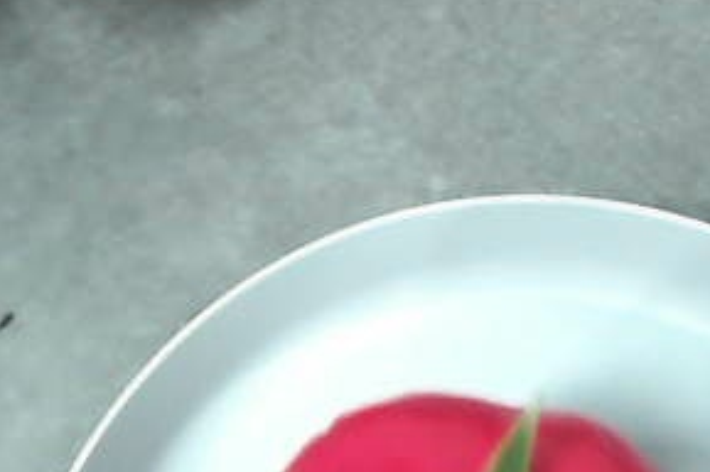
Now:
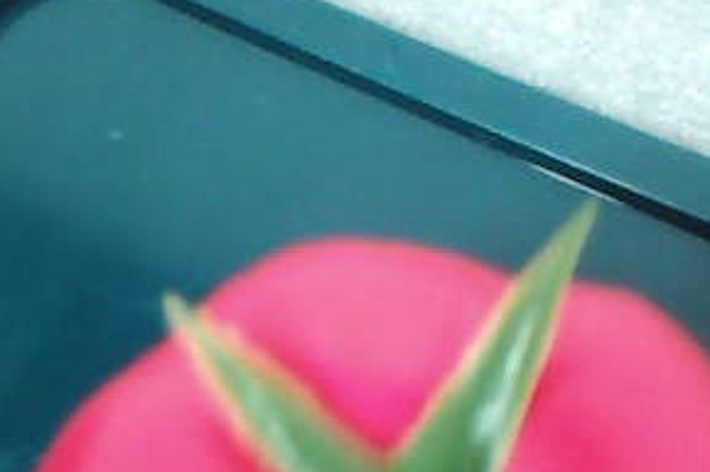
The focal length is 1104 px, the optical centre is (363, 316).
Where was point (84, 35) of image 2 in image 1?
out of view
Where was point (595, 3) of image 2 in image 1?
out of view
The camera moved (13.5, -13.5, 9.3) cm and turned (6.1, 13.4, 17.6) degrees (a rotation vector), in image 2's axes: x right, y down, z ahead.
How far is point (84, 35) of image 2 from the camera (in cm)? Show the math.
Same point in image 1: out of view, so can't triangulate
Estimated depth ≈ 19.1 cm
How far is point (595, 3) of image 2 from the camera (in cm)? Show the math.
Same point in image 1: out of view, so can't triangulate
Estimated depth ≈ 18.2 cm
